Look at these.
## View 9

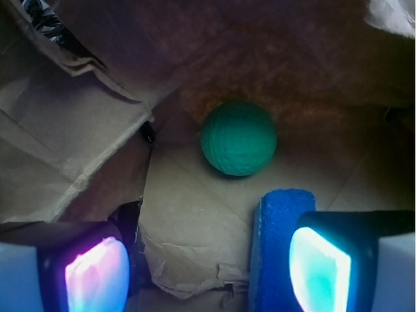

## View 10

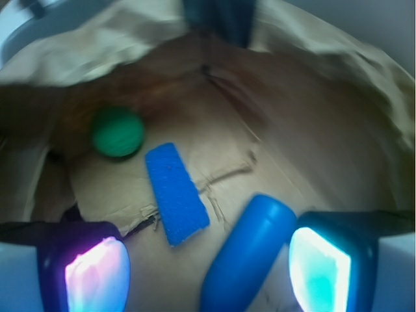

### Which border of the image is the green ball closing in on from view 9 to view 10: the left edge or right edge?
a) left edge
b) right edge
a

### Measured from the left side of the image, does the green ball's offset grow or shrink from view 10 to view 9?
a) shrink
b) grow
b

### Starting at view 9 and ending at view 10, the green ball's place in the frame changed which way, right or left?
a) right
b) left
b

